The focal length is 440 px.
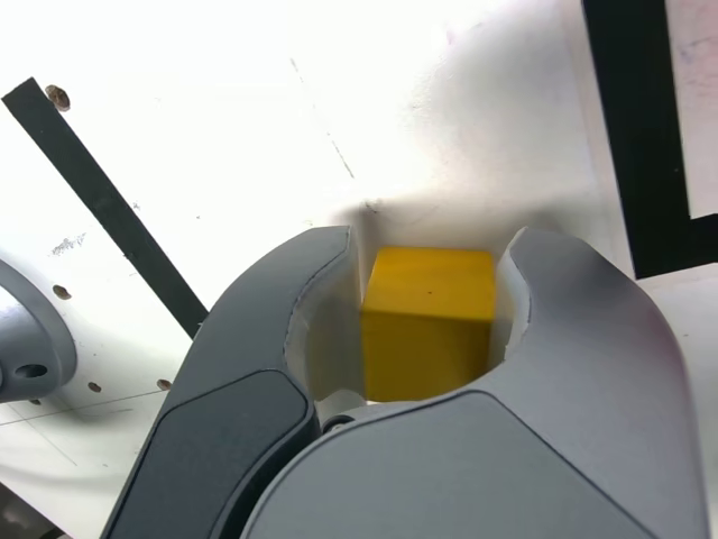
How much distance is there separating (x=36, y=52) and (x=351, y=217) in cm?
12.4

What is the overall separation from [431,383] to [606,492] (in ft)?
0.253

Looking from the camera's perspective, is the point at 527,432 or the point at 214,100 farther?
the point at 214,100

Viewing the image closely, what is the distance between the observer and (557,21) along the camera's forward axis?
0.381ft

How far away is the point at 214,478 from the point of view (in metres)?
0.061

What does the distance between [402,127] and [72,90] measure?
4.70 inches

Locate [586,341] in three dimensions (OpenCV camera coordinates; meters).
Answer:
(0.037, 0.012, 0.070)

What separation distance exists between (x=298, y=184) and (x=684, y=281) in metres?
0.137

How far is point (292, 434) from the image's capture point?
6.5 cm

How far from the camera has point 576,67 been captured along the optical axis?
4.76 inches

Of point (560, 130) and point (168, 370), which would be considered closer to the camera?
point (560, 130)

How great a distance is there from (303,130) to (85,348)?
0.595 feet

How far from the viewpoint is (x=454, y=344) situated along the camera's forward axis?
0.120 m

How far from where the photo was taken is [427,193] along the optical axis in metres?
0.150

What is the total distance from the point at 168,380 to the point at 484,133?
0.201m

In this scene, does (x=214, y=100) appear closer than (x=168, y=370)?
Yes

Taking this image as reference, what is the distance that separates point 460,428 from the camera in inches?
2.30

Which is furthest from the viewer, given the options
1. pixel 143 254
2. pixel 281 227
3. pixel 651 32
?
pixel 143 254

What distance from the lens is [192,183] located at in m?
0.167

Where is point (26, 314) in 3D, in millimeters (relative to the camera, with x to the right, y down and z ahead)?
(-163, 22, 214)

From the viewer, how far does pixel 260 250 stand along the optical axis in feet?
0.582

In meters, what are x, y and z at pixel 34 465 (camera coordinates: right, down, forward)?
(-0.243, 0.148, 0.328)

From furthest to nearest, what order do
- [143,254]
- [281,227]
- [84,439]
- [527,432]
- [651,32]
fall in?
[84,439], [143,254], [281,227], [651,32], [527,432]
